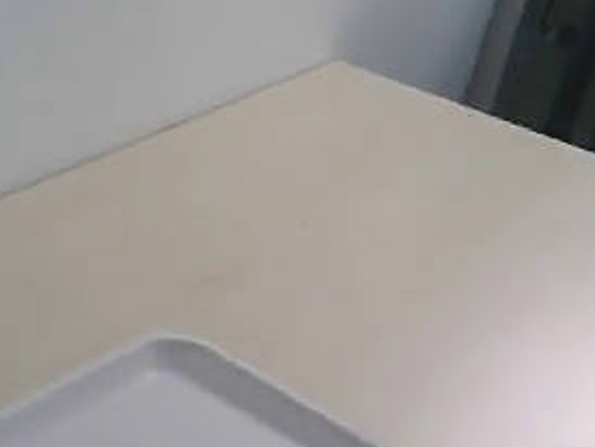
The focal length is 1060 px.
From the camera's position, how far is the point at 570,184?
0.85 meters

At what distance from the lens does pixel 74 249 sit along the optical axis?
60.3 cm

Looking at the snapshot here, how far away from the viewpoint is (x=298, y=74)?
96.0cm

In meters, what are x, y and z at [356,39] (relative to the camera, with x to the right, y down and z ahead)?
(0.056, -0.173, 1.016)

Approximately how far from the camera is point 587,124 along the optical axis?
204.1cm

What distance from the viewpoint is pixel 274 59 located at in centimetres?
88.8

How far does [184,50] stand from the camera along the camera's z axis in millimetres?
760

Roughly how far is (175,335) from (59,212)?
0.15 metres

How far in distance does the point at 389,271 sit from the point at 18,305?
0.23m

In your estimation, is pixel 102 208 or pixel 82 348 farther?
pixel 102 208

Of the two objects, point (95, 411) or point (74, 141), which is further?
point (74, 141)

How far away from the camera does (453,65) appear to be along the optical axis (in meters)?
1.30

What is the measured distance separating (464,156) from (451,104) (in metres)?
0.13

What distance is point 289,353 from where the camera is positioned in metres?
0.55

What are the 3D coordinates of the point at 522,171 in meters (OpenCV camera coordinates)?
(0.179, -0.041, 0.856)

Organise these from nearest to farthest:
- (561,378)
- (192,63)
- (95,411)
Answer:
1. (95,411)
2. (561,378)
3. (192,63)

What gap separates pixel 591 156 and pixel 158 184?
412 mm

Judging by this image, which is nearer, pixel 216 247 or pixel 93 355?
pixel 93 355

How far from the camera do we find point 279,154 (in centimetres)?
79.0

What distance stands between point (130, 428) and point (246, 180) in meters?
0.30

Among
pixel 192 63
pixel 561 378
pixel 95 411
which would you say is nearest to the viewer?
pixel 95 411

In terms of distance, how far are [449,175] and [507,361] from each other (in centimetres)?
25.4

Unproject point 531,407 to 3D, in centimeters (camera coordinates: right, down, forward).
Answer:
(12.1, 9.5, 55.1)
